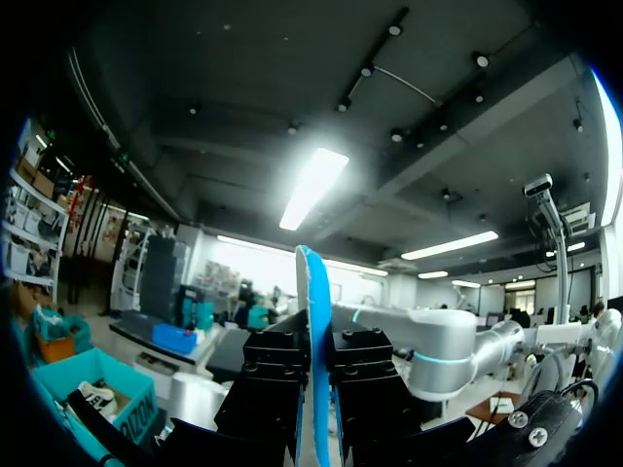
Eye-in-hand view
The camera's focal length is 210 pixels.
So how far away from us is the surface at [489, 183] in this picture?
201cm
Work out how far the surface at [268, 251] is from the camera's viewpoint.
517cm
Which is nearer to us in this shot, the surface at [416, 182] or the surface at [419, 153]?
the surface at [419, 153]
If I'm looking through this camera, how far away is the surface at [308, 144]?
233cm
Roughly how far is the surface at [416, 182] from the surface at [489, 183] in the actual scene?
112cm
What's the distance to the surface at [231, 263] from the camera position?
486cm
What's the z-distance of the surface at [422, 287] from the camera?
534cm
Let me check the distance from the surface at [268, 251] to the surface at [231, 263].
101cm
